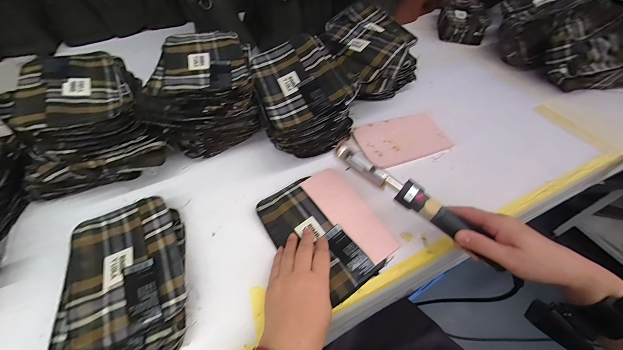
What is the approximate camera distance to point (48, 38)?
71.2cm

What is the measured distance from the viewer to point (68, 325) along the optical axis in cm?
30.8

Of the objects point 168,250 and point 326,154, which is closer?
point 168,250

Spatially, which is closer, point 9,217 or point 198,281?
point 198,281

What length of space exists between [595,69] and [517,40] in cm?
17.1

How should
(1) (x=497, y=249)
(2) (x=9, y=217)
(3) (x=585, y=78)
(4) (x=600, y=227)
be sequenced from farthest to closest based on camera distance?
(4) (x=600, y=227) > (3) (x=585, y=78) > (2) (x=9, y=217) > (1) (x=497, y=249)

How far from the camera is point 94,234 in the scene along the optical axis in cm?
38.6

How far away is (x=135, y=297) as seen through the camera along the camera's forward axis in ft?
1.080

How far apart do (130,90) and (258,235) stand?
337 millimetres

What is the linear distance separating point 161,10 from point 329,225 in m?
0.836

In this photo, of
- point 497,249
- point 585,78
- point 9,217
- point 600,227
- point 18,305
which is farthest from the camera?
point 600,227

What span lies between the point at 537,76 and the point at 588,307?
59.8cm

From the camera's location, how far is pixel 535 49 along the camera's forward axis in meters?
0.642

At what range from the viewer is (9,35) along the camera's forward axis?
65.9 cm

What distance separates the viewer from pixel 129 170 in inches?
16.30

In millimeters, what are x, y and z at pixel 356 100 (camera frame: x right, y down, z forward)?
(101, -166, 593)

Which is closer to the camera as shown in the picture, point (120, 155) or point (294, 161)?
point (120, 155)

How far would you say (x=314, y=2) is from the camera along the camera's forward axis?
2.205 feet

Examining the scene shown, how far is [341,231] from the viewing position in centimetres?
40.1

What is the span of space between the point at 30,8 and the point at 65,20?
0.066 meters

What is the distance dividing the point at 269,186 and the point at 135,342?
266 mm

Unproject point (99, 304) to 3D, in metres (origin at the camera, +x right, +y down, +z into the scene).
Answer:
(-0.256, 0.156, 0.322)

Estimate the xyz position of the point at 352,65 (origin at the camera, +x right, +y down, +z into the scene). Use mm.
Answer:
(84, -225, 546)
